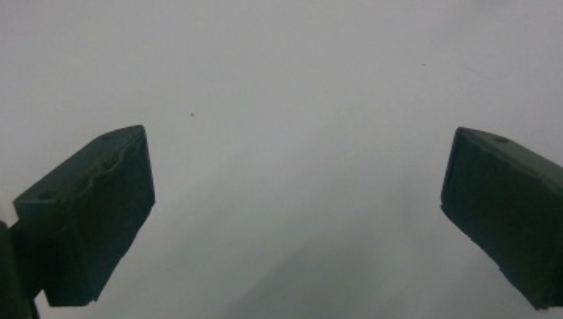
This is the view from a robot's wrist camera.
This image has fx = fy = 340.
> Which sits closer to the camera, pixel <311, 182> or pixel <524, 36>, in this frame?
pixel <311, 182>
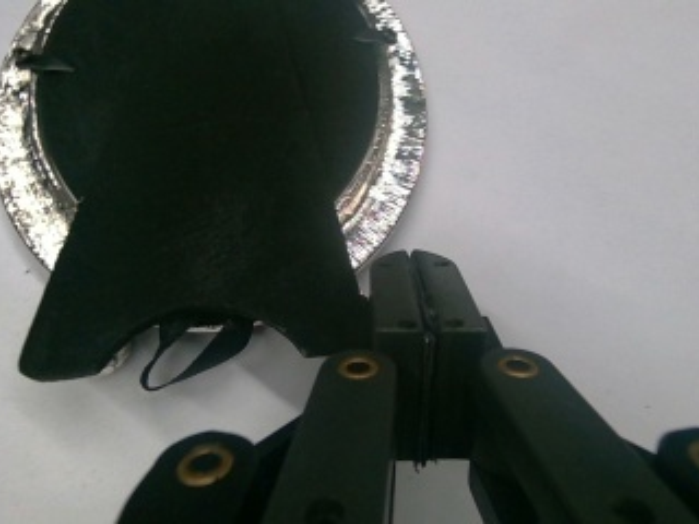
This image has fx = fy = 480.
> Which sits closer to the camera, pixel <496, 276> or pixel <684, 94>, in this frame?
pixel <496, 276>
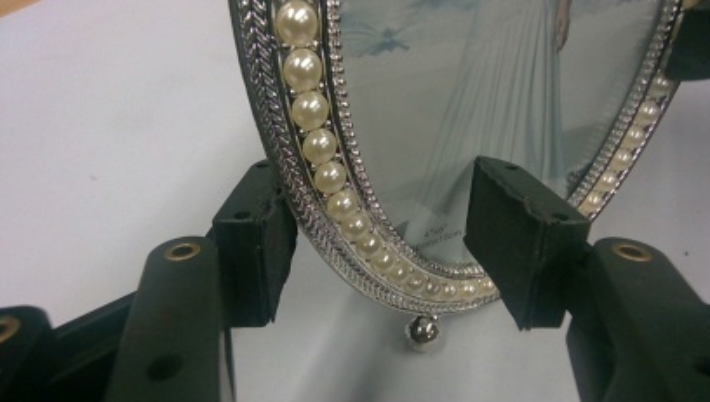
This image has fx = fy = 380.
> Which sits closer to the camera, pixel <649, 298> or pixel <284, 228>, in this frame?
pixel <649, 298>
